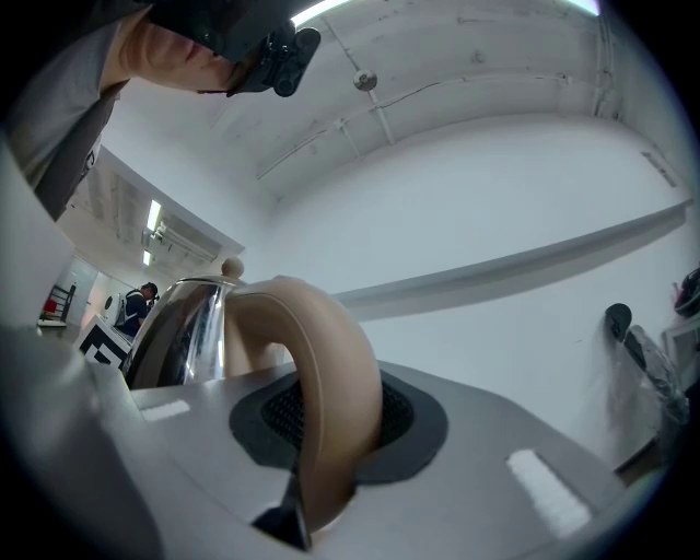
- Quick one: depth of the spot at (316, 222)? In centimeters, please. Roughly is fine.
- 141 cm
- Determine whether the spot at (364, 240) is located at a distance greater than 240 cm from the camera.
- Nope
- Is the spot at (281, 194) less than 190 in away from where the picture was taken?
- Yep
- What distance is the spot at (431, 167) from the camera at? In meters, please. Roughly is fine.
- 1.05 m
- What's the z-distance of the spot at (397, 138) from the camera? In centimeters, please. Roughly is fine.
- 139 cm
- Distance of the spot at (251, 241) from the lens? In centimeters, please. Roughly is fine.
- 165 cm
